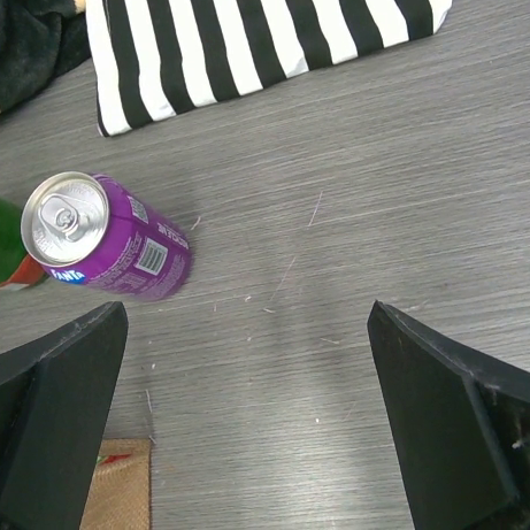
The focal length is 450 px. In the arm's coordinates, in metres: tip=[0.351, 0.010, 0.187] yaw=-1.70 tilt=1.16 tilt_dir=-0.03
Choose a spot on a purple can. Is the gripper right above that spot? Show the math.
Purple can: at (104, 248)
Where the gripper would land: (305, 350)
Error right in the image ≈ -0.094 m
Error up in the image ≈ 0.047 m
Image right, in the arm's axes = (cos(yaw), sin(yaw)) = (cos(-1.70), sin(-1.70)) = (-0.129, -0.992)
Image up, in the arm's axes = (-sin(yaw), cos(yaw)) = (0.992, -0.129)
Move = error right · image right + error up · image up = -0.094 · (-0.129, -0.992) + 0.047 · (0.992, -0.129) = (0.059, 0.087) m
New position = tip + move = (0.351, 0.010) + (0.059, 0.087) = (0.410, 0.097) m
Length of the move = √(0.059² + 0.087²) = 0.105 m
Lined up (within 0.02 m)? 0.105 ≥ 0.02, so no
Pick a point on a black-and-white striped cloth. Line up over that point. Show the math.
Black-and-white striped cloth: at (248, 41)
Where the gripper would land: (305, 350)
Error right in the image ≈ -0.034 m
Error up in the image ≈ 0.240 m
Image right, in the arm's axes = (cos(yaw), sin(yaw)) = (cos(-1.70), sin(-1.70)) = (-0.129, -0.992)
Image up, in the arm's axes = (-sin(yaw), cos(yaw)) = (0.992, -0.129)
Move = error right · image right + error up · image up = -0.034 · (-0.129, -0.992) + 0.240 · (0.992, -0.129) = (0.242, 0.003) m
New position = tip + move = (0.351, 0.010) + (0.242, 0.003) = (0.593, 0.013) m
Length of the move = √(0.242² + 0.003²) = 0.242 m
Lined up before moving (within 0.02 m)? 0.242 ≥ 0.02, so no
